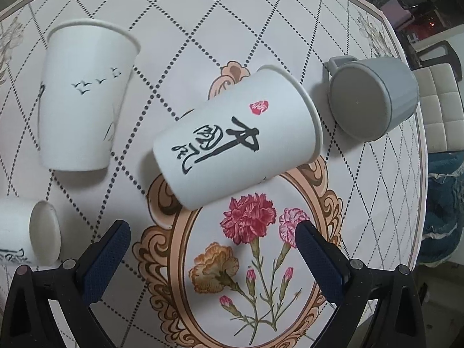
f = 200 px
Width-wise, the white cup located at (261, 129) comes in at 54mm.
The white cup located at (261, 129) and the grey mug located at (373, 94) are 120mm apart.
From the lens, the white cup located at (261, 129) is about 95mm away.
